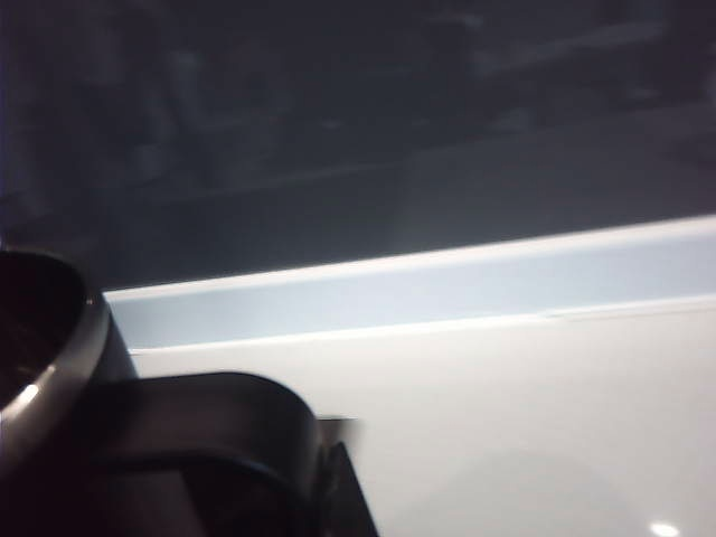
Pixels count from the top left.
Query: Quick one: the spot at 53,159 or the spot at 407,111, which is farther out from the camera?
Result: the spot at 53,159
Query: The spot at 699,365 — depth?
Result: 29.8 cm
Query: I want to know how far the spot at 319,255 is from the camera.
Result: 40.6 cm
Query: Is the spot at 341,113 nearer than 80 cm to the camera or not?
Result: yes
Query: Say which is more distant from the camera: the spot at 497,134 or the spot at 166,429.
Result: the spot at 497,134
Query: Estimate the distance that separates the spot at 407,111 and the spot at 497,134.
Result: 6.4 cm
